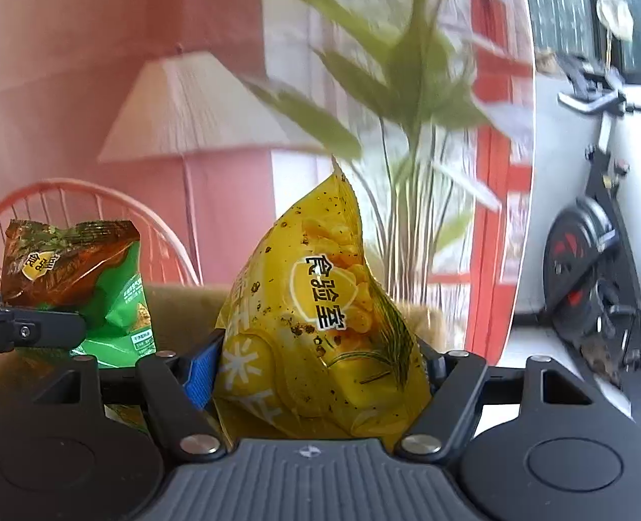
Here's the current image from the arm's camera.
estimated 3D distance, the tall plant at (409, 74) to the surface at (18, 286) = 458 mm.
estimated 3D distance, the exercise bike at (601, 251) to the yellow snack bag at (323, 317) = 1158 mm.
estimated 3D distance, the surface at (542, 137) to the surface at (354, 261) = 1538 mm.
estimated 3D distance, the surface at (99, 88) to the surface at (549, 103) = 1523 mm.
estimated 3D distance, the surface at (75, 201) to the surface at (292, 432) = 461 mm.
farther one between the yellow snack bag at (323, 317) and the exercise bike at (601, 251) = The exercise bike.
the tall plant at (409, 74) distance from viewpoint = 424 mm.
